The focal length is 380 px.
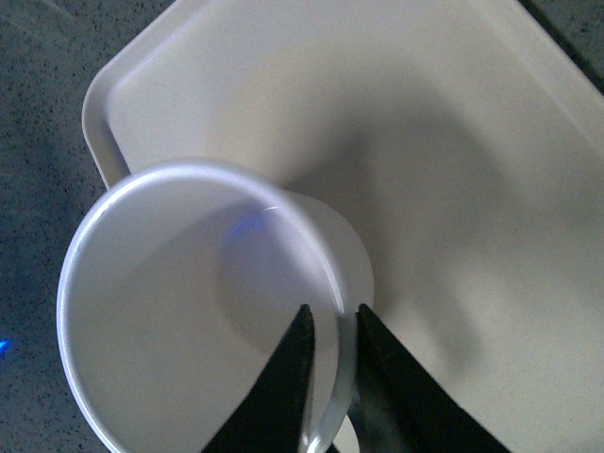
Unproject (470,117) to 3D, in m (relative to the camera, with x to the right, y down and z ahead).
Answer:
(0.075, -0.051, 0.167)

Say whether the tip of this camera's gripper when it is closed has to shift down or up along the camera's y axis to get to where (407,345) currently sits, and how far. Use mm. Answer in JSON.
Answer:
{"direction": "down", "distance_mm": 29}

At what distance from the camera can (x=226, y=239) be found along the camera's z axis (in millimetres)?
176

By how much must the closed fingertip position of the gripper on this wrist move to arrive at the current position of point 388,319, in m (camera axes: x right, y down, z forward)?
(0.031, 0.017, 0.069)

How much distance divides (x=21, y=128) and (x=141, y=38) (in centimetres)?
11.0

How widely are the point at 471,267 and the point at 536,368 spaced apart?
4.7 cm

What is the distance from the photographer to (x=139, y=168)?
21.6 centimetres

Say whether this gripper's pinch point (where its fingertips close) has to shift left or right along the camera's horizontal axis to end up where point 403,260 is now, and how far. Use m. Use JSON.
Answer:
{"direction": "right", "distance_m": 0.038}

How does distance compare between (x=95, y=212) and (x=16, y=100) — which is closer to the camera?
(x=95, y=212)

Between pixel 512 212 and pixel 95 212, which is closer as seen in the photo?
pixel 95 212

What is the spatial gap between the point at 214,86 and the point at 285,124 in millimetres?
49

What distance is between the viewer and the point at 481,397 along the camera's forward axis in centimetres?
15.7

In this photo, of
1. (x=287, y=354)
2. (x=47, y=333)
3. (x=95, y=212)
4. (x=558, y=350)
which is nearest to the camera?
(x=287, y=354)

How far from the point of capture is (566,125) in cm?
15.4

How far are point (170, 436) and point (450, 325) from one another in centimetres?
11.8

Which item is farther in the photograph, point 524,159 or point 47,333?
point 47,333

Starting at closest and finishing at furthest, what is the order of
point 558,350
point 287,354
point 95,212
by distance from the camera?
point 287,354, point 95,212, point 558,350

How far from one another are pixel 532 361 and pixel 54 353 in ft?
0.85

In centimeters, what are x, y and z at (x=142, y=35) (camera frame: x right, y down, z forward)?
(-9.1, -11.1, 21.1)

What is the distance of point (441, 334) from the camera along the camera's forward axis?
0.16 m

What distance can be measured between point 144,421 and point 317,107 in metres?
0.15

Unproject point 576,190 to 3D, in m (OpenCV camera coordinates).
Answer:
(0.112, -0.017, 0.153)

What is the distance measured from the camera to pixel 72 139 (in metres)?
0.23

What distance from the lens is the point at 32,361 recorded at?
234 mm

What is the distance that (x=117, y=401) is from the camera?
11.6 cm

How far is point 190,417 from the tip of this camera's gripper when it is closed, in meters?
0.07

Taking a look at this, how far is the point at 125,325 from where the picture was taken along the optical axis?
0.431 feet
